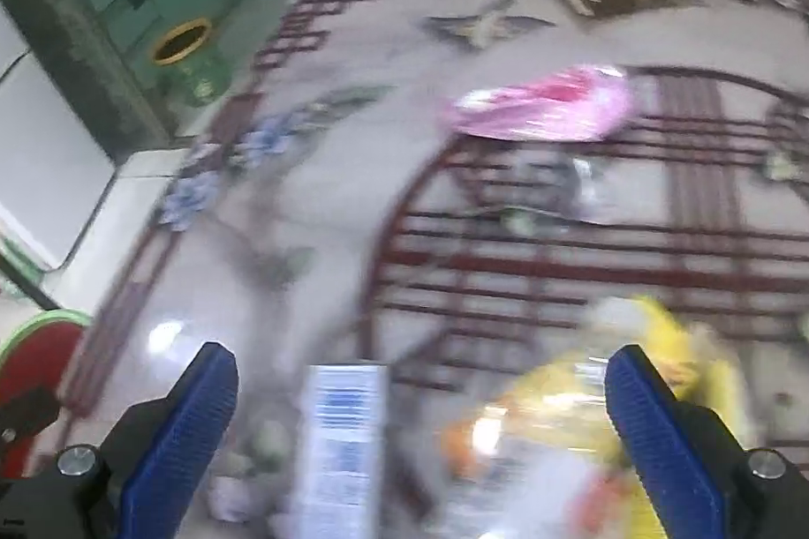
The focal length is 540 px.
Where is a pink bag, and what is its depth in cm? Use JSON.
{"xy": [544, 116], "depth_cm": 39.8}
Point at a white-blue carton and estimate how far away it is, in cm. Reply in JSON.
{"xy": [336, 499], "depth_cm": 22.2}
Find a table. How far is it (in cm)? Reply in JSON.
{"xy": [261, 288], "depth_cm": 37.7}
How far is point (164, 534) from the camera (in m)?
0.074
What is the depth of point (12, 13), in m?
1.312
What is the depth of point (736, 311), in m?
0.284
